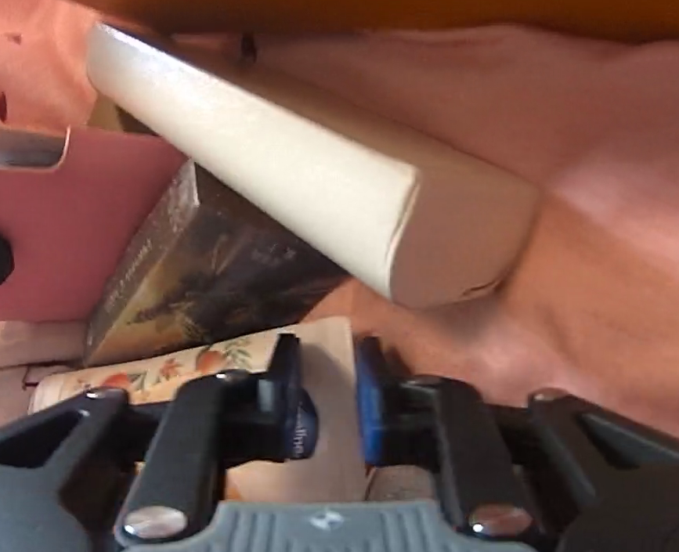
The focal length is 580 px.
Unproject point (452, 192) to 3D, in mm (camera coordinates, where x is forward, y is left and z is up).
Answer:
(97, -19, 14)

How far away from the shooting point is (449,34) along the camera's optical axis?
143 mm

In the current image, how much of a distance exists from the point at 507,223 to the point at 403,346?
5.4 centimetres

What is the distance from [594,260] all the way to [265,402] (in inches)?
3.05

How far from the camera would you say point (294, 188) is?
0.106m

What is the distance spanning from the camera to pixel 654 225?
11.4 centimetres

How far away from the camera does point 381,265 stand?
9.5cm

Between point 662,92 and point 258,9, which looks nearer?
point 662,92

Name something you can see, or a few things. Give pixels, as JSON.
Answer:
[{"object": "white fruit-printed card", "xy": [153, 376]}]

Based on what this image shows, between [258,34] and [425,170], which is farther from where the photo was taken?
[258,34]

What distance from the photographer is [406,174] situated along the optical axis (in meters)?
0.090

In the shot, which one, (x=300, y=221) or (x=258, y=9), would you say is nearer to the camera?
(x=300, y=221)

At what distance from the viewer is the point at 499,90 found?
0.136 meters

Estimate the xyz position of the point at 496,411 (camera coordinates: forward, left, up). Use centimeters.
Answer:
(9.3, -2.6, -2.3)

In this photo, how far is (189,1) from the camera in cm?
15.5

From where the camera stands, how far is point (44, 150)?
0.163 meters

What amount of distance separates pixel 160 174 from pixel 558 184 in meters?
0.119

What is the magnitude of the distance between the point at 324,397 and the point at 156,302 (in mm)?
64
